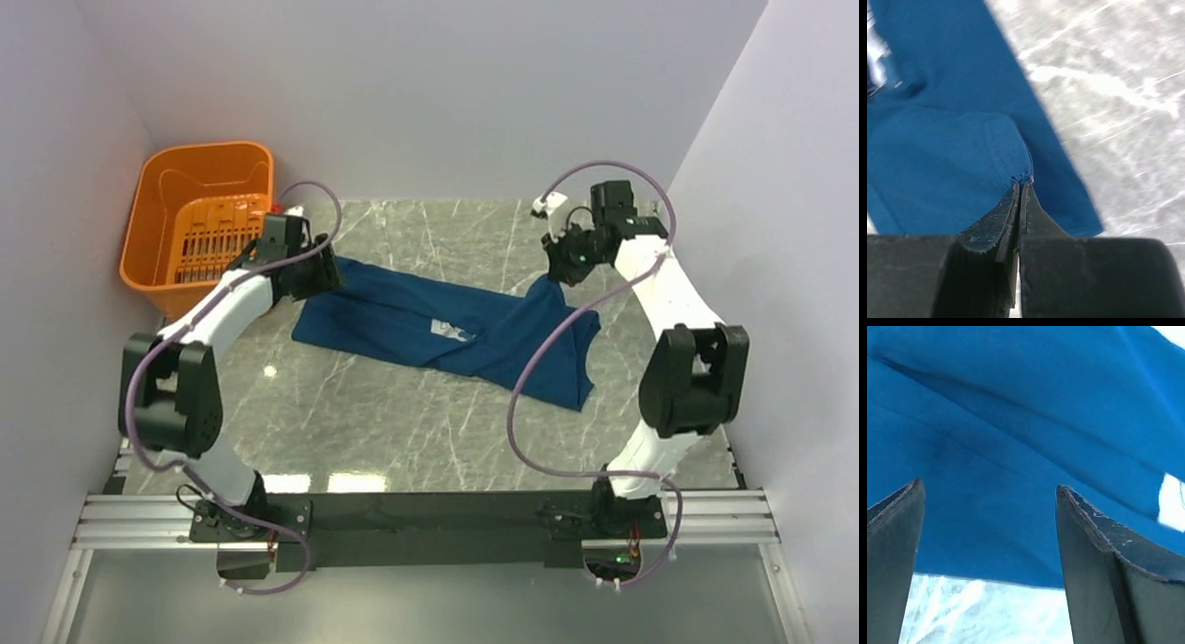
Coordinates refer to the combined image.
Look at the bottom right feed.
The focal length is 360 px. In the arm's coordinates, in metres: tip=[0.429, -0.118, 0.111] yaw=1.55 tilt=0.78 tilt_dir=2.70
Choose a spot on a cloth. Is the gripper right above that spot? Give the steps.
Cloth: pixel (988, 409)
Where the gripper would land: (941, 450)
Gap right in the picture: about 0.030 m
Gap up in the picture: about 0.025 m
Picture right, in the arm's axes = (cos(yaw), sin(yaw)) = (cos(1.55), sin(1.55)) = (0.021, 1.000)
Picture up, in the arm's axes = (-sin(yaw), cos(yaw)) = (-1.000, 0.021)
Move = gap right * picture right + gap up * picture up = 0.030 * (0.021, 1.000) + 0.025 * (-1.000, 0.021) = (-0.024, 0.031) m
New position = tip + move = (0.429, -0.118) + (-0.024, 0.031) = (0.405, -0.087) m
Distance to move = sqrt((-0.024)^2 + 0.031^2) = 0.039 m
Lined up (within 0.02 m)? 0.039 >= 0.02, so no
